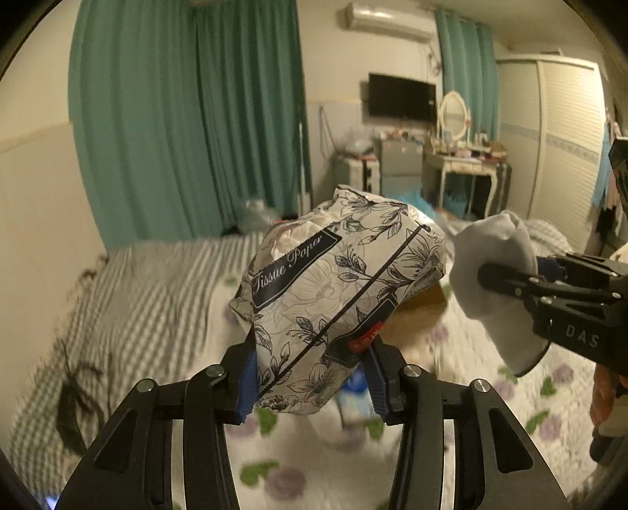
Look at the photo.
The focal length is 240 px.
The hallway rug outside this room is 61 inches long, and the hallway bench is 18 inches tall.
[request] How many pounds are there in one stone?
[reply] 14 pounds
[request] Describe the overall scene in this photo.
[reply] A black gripper holds a floral-patterned package of tissue paper above a bed in a bedroom. The bed has checked and floral bedding, and teal curtains hang behind it. A TV, an air conditioner, a dressing table and a white wardrobe are in the background.
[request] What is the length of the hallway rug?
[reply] The hallway rug is 61 inches long.
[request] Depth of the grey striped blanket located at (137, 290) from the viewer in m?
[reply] 0.380
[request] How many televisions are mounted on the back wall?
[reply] One
